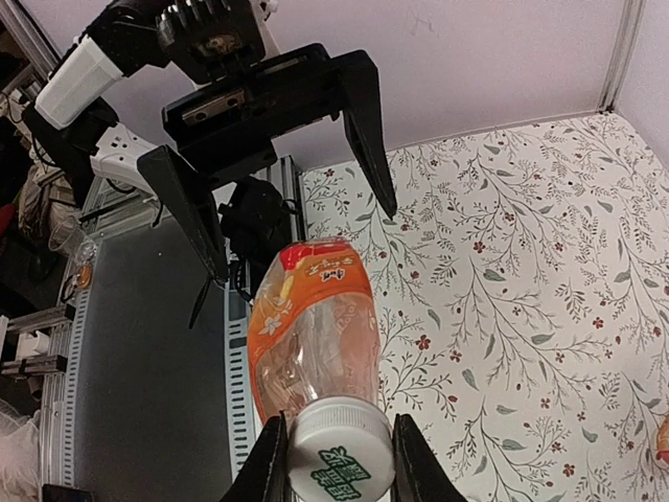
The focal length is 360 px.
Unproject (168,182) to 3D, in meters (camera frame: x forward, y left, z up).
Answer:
(0.168, 0.086, 0.034)

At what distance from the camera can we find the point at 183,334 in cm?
51.7

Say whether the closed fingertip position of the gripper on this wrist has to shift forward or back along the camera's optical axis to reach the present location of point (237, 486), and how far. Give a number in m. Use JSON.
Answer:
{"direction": "back", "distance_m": 0.035}

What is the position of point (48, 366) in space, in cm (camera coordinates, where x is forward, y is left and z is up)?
(51.5, 56.6, -23.0)

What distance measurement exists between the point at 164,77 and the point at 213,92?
427 millimetres

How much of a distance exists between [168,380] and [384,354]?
0.33 metres

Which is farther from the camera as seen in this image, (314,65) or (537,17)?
(537,17)

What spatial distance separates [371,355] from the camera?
12.6cm

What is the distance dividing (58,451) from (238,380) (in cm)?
42.3

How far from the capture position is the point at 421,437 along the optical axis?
0.252 feet

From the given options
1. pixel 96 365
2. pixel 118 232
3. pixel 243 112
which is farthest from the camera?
pixel 118 232

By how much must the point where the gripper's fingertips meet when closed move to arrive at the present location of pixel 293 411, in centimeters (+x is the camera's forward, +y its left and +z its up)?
(2.1, 1.6, -0.4)

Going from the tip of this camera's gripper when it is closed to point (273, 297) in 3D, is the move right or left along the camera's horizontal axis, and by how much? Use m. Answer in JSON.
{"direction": "left", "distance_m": 0.028}

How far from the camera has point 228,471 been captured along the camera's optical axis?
1.288 ft

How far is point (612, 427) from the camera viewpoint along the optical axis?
12.24 inches

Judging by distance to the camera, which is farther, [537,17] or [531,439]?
[537,17]

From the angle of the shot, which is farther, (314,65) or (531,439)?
(531,439)

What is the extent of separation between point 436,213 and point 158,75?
0.50m

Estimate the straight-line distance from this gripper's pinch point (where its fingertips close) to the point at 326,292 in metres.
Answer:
0.06

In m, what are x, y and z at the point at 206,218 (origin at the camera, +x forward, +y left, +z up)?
(0.205, 0.078, 0.019)

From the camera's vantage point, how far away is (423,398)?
1.303 ft

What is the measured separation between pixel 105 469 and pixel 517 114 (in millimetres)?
1009

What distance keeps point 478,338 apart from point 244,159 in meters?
0.36

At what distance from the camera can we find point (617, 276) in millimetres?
407

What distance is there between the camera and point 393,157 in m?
0.61

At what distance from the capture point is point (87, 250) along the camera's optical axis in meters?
0.66

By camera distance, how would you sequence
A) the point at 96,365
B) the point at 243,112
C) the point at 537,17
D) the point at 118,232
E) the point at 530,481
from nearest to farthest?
the point at 243,112 < the point at 530,481 < the point at 537,17 < the point at 96,365 < the point at 118,232
